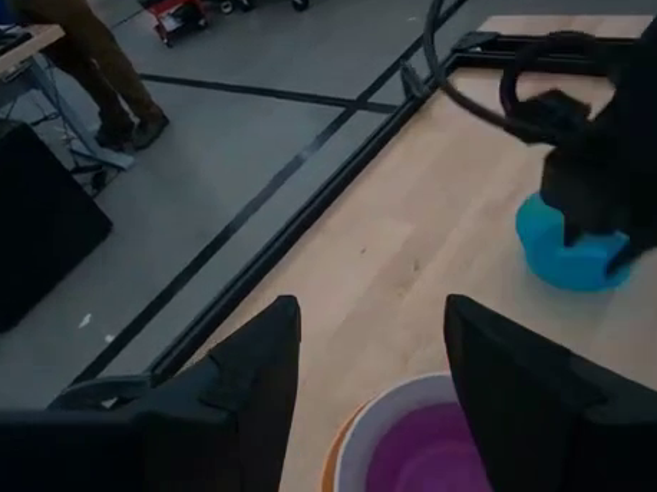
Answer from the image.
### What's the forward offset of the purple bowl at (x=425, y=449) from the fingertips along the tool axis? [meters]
0.170 m from the fingertips.

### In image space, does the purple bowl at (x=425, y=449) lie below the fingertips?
Yes.

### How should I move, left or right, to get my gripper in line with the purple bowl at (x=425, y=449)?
For the purple bowl at (x=425, y=449), it's right.

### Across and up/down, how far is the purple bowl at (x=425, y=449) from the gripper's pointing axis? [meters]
You'd move 0.056 m to the right and 0.206 m down.

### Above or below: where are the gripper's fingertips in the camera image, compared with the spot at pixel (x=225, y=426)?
The gripper's fingertips appear above the spot at pixel (x=225, y=426) in the camera image.

